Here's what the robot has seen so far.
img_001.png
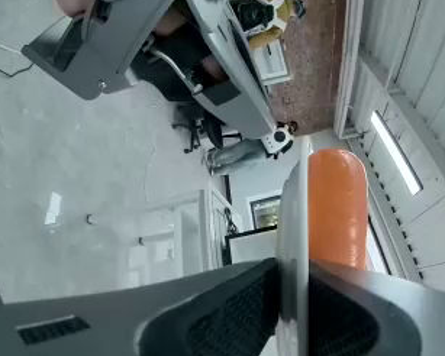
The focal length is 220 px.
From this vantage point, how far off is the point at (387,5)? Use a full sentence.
In this image, the depth of the point at (387,5) is roughly 1.58m.

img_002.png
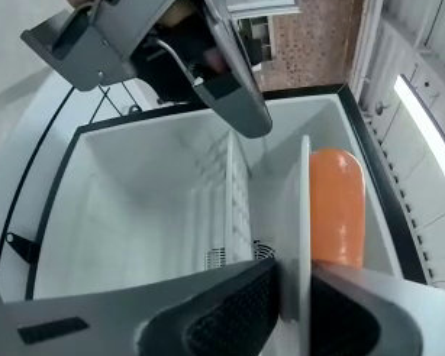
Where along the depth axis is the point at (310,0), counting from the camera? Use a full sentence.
The image puts the point at (310,0) at a depth of 1.97m.

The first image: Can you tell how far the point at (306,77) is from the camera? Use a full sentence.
The point at (306,77) sits 3.08m from the camera.

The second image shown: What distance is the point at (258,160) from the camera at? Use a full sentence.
The image puts the point at (258,160) at a depth of 0.38m.

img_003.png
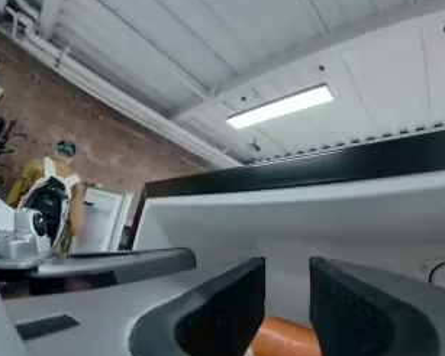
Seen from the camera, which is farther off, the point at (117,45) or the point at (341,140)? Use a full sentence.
Between the point at (341,140) and the point at (117,45), the one that lies farther from the camera is the point at (341,140).

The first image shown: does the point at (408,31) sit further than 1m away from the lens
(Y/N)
Y

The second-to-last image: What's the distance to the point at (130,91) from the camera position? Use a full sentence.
The camera is separated from the point at (130,91) by 0.58m.

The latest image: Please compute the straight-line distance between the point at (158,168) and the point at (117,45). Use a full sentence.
The distance from the point at (158,168) to the point at (117,45) is 1.60m.

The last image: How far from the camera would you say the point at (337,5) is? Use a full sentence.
Measured from the camera, the point at (337,5) is 1.15m away.

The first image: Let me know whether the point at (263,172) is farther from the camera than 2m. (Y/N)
Y

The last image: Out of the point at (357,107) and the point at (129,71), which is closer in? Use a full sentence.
Of the point at (357,107) and the point at (129,71), nearest the camera position is the point at (357,107).

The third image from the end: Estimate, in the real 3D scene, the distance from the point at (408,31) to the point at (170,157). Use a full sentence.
The distance from the point at (408,31) to the point at (170,157) is 2.93m.

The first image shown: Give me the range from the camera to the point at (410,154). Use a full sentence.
The depth at the point at (410,154) is 2.10m.

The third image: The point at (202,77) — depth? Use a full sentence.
From where the picture was taken, the point at (202,77) is about 2.32m away.

